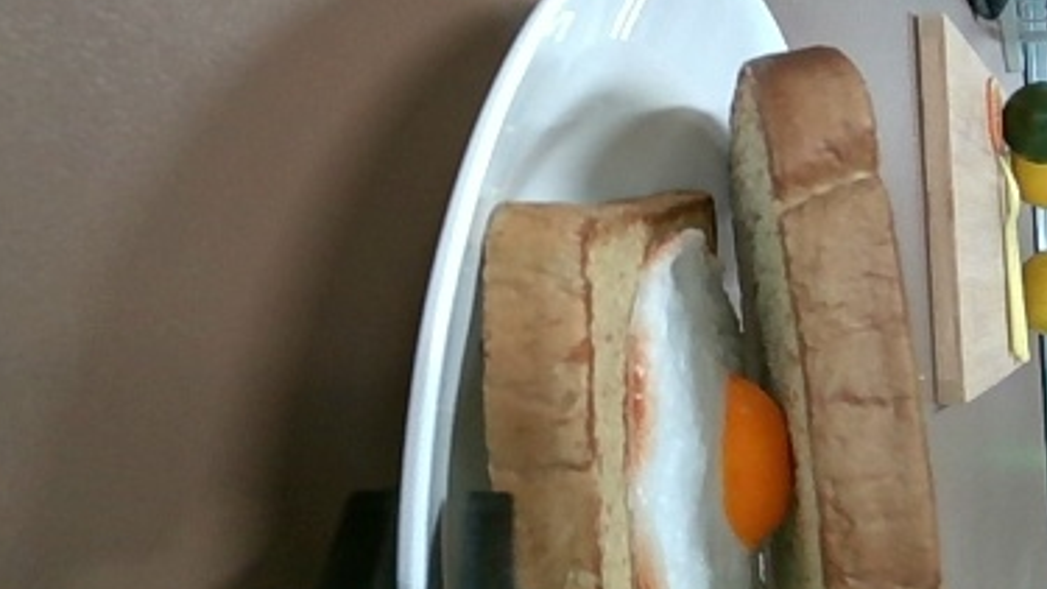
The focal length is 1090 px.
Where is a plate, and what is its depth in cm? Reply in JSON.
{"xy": [612, 93], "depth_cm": 23.3}
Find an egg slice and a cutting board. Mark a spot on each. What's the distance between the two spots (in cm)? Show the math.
Egg slice: pixel (704, 434), depth ≈ 20.1 cm
Cutting board: pixel (967, 219), depth ≈ 70.3 cm
Offset in the image plane ≈ 26.6 cm
Depth offset = 70.3 - 20.1 = 50.2 cm
Straight-line distance = sqrt(offset in the image plane^2 + depth offset^2) = sqrt(26.6^2 + 50.2^2) = 56.8 cm
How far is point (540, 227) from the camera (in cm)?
16.8
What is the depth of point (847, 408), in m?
0.179
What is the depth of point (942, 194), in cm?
66.2
